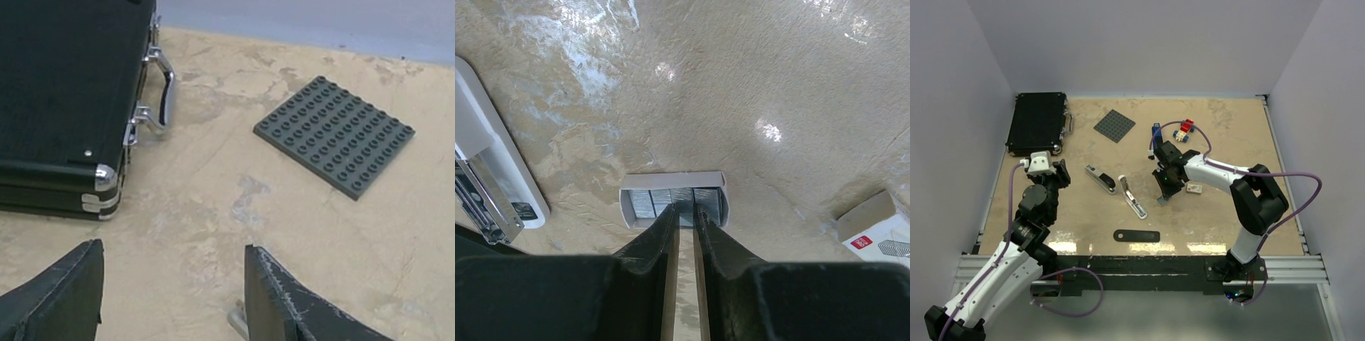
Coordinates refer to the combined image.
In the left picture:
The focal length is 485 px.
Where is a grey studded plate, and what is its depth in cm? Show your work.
Pixel: (335, 135)
Edge pixels: (287, 100), (387, 167)
Apparent span = sqrt((387 - 287)^2 + (167 - 100)^2) = 120 px
Real span: about 12.7 cm
Distance = focal length * real span / apparent span = 485 * 12.7 / 120 = 51.3 cm
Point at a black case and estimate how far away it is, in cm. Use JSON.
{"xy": [13, 86], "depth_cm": 42.9}
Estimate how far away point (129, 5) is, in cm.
53.2
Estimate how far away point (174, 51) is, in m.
0.587
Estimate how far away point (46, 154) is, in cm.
38.3
